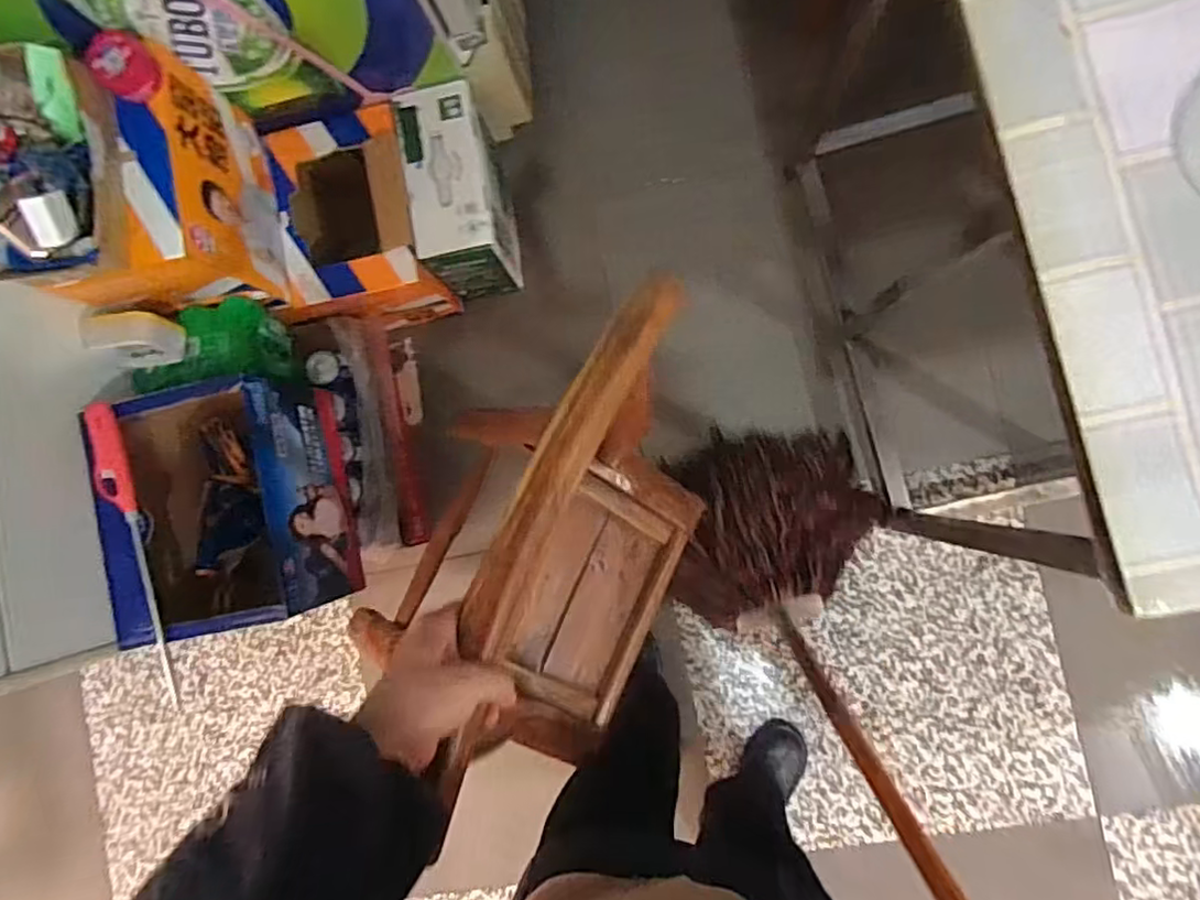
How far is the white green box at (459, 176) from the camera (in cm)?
117.1
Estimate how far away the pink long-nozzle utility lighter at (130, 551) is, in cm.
87.5
